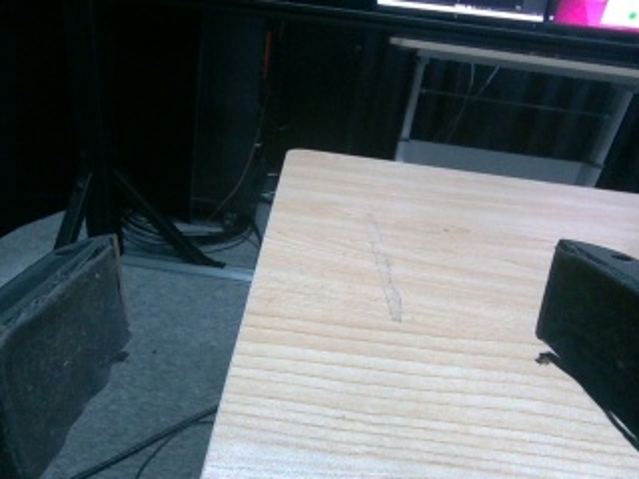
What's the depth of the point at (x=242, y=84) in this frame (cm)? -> Maybe 122.5 cm.
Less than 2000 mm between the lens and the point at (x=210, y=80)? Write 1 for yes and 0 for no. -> 1
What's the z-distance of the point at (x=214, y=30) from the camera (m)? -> The depth is 1.160 m.
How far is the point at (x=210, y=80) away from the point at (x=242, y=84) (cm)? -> Approximately 9.1 cm.
